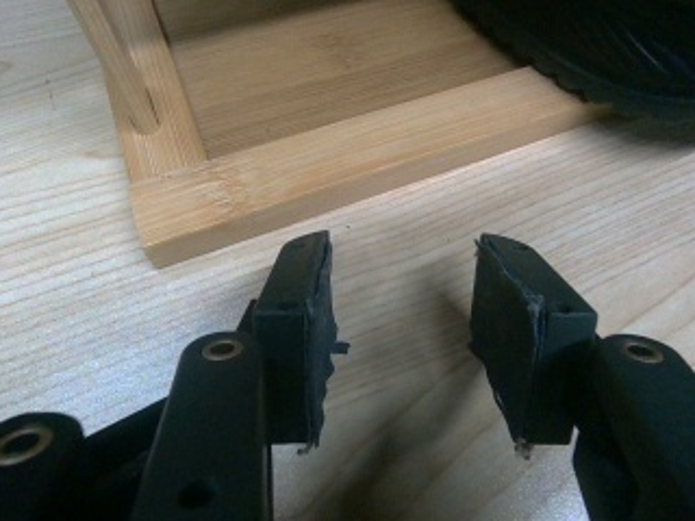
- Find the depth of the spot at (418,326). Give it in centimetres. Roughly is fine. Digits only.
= 11
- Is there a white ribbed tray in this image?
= no
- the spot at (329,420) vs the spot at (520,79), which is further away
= spot at (520,79)
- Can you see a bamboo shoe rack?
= yes
